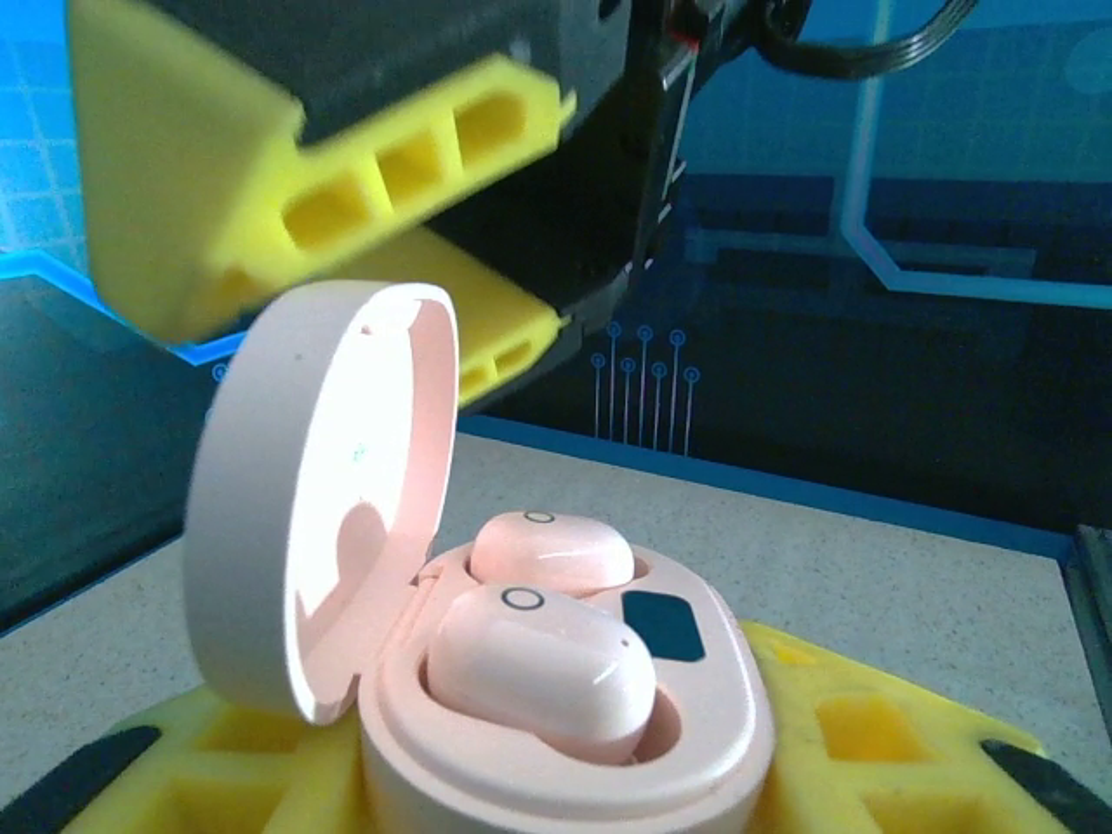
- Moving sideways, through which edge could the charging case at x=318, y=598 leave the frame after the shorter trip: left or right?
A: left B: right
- A
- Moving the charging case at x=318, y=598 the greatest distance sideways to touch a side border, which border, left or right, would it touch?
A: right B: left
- A
